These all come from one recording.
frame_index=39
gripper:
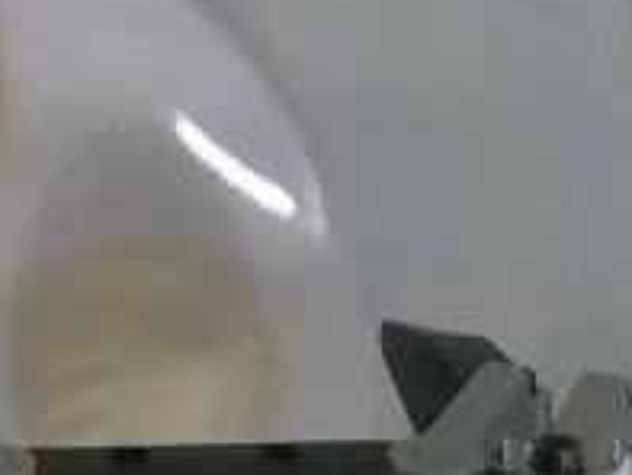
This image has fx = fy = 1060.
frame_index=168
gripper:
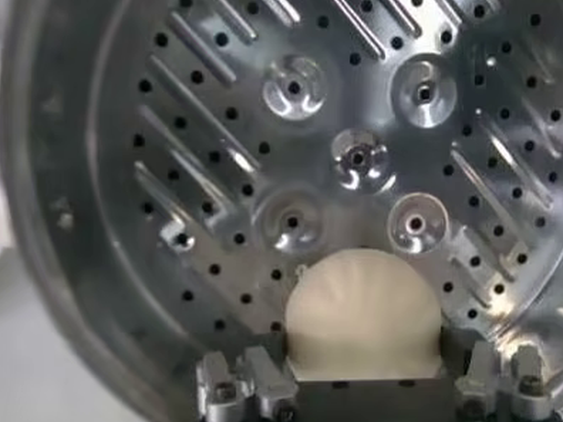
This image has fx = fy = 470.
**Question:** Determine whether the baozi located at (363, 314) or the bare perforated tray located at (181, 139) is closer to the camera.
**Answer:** the baozi

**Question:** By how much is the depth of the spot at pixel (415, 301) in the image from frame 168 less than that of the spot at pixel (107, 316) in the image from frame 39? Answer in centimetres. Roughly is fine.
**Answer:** 10 centimeters

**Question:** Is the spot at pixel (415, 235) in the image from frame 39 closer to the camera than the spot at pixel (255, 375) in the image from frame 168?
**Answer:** no

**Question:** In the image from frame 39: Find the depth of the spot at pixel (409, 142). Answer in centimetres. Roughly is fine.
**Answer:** 42 centimeters

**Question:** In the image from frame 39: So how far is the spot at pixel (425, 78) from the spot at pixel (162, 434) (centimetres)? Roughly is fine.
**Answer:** 18 centimeters

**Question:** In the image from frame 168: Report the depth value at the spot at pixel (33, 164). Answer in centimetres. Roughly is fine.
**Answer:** 20 centimeters

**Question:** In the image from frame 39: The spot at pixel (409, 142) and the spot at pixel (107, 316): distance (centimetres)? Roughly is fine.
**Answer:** 15 centimeters

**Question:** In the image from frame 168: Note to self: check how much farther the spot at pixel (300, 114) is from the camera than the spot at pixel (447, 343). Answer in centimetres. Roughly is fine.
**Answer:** 5 centimeters

